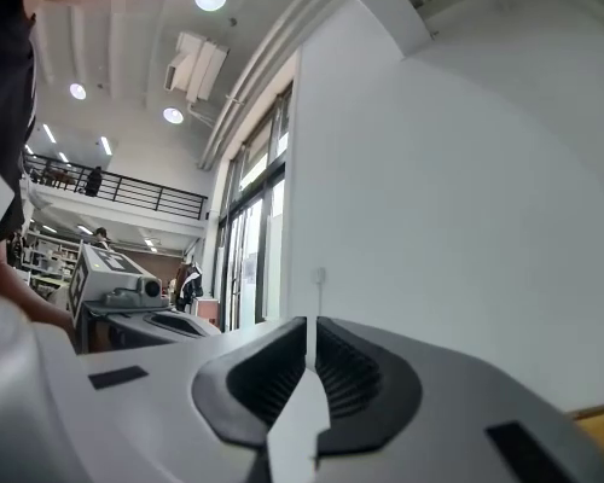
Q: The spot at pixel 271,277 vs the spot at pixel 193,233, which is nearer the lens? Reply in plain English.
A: The spot at pixel 271,277 is nearer.
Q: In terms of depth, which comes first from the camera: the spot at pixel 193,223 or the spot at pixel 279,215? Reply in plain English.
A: The spot at pixel 279,215 is closer to the camera.
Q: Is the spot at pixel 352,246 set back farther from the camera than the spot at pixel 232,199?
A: No.
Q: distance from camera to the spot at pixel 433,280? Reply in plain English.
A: The depth is 1.9 ft.
